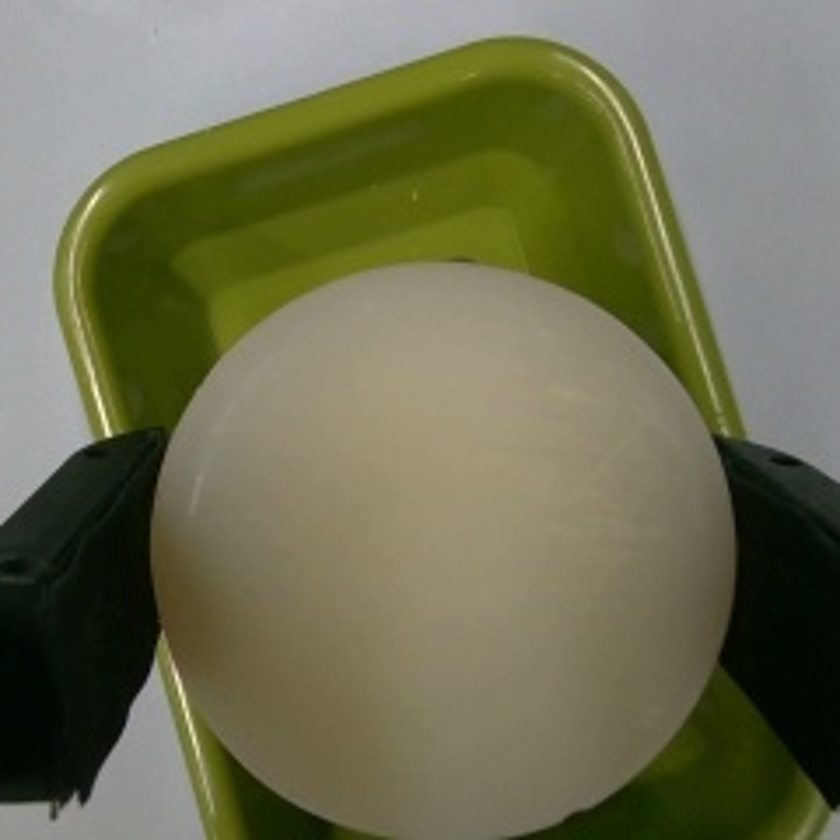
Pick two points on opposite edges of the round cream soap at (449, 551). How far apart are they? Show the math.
Actual span ≈ 6.1 cm
Endpoints: (155, 551), (733, 551)
Span in the image = 733 − 155 = 578 px
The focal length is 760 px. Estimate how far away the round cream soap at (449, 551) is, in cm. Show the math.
Depth = focal length × actual span / span in the image = 760 × 6.1 / 578 = 8.0 cm
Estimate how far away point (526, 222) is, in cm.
13.7
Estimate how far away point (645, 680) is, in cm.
7.7
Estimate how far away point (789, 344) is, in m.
0.14
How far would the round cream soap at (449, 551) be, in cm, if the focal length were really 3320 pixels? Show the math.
Depth = focal length × actual span / span in the image = 3320 × 6.1 / 578 = 35.0 cm
